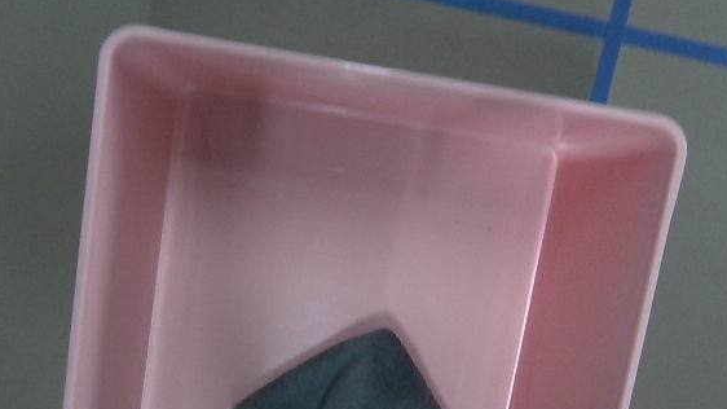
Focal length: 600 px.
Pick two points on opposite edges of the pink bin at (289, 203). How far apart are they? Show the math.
Actual span ≈ 24.5 cm
Edges: (77, 287), (639, 346)
Span in pixels = √((639 − 77)² + (346 − 287)²) = 565 px
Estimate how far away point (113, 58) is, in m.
0.237
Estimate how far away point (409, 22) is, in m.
0.341
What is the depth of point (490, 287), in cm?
36.1
